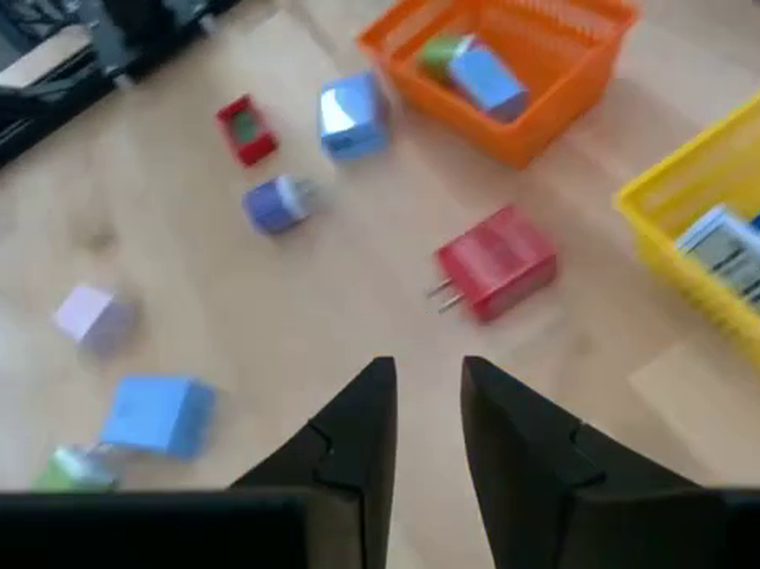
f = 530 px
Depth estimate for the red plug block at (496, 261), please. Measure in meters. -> 0.296
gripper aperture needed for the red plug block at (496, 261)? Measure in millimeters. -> 57
